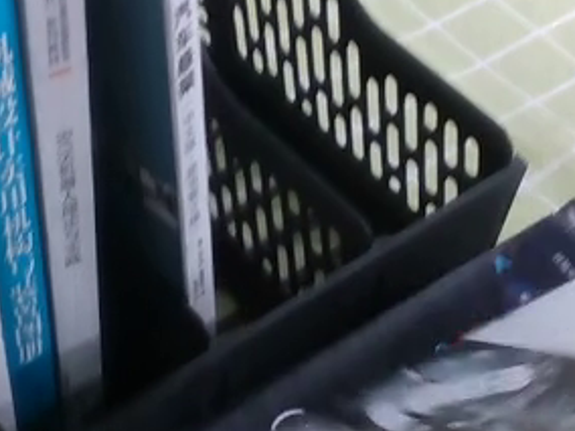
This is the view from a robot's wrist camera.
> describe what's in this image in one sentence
A few upright books with Chinese text on their spines stand in a black slotted organizer on a pale green surface with white grid lines, with a dark glossy item in the lower right.
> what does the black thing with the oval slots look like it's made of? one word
Plastic
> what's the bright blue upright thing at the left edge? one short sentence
It's a book with white characters on its spine.
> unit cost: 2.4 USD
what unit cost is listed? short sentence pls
The listed unit cost is 2.4 USD.
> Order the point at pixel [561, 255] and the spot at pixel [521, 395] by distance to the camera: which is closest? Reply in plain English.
The closer one is the spot at pixel [521, 395].
